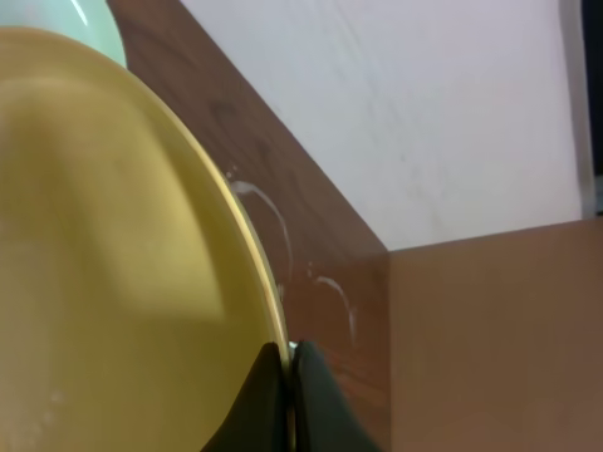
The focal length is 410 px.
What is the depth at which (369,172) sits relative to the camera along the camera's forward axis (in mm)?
702

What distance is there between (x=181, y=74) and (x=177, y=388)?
1.343ft

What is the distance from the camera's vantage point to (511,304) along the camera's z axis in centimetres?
71.9

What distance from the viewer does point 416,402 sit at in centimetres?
71.0

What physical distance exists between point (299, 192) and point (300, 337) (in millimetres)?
213

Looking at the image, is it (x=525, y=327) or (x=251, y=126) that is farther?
(x=525, y=327)

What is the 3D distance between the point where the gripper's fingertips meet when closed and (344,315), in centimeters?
58.1

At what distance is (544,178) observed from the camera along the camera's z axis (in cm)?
67.6

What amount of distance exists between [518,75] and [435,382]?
496 mm

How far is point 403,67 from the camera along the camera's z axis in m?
0.525

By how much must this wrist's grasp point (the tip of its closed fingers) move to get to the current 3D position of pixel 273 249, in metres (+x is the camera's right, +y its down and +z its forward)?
(-0.031, -0.005, 0.430)

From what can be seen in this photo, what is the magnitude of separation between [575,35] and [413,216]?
382 millimetres

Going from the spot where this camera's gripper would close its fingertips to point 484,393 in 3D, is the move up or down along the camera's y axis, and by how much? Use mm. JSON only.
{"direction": "down", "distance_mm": 235}

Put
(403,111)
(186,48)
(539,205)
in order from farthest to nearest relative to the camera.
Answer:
(539,205) > (403,111) > (186,48)

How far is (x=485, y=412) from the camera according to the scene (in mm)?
656

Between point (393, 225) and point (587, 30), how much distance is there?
1.418ft

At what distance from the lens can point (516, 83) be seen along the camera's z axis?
0.535 meters

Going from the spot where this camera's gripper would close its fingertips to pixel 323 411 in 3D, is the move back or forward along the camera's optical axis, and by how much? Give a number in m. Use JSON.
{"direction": "back", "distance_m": 0.031}

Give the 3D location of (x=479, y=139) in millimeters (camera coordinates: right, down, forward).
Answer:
(263, -128, 618)

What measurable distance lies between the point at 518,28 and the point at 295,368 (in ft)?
1.743

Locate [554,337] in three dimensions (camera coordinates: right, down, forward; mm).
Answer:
(399, 176, 664)

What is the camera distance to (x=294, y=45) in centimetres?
51.1

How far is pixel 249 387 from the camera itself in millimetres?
71

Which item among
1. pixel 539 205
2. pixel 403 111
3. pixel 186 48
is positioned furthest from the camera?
pixel 539 205

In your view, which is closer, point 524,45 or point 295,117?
point 524,45

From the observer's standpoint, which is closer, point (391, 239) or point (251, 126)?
point (251, 126)

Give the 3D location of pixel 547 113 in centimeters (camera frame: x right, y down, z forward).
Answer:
(33.4, -15.4, 57.2)
